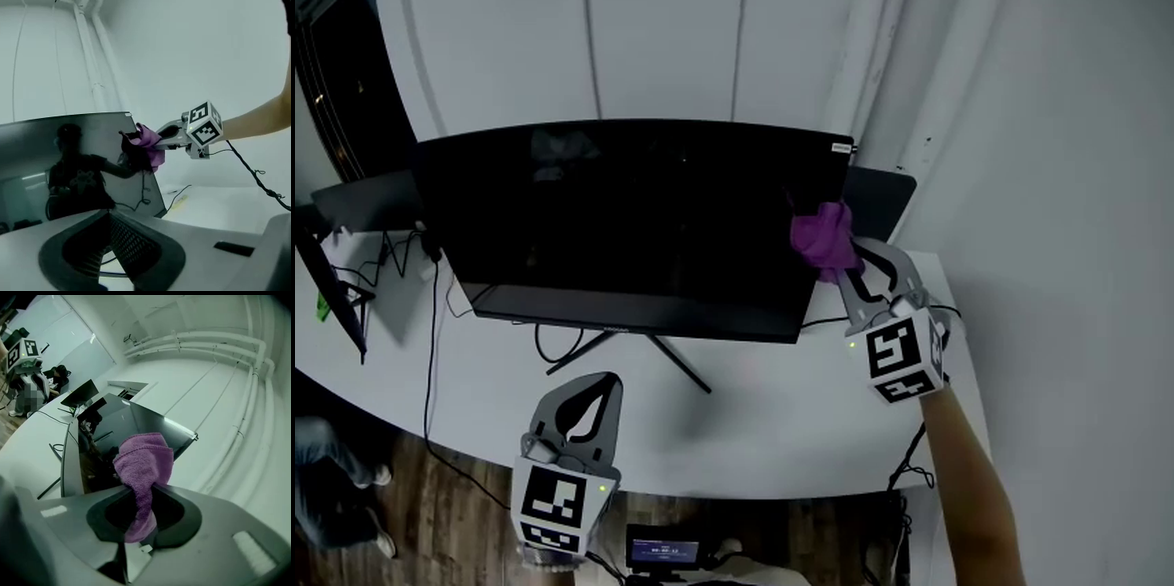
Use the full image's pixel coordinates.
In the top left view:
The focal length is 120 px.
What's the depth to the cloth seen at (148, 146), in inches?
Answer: Close to 15.0 inches.
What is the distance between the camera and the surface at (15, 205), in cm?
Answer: It's roughly 13.1 centimeters from the lens.
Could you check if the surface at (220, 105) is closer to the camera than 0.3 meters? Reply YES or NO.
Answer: NO.
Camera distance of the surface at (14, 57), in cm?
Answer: Depth: 38.1 centimeters.
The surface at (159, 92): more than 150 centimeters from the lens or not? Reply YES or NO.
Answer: NO.
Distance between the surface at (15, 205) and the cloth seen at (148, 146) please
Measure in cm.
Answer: Estimated: 37.6 centimeters.
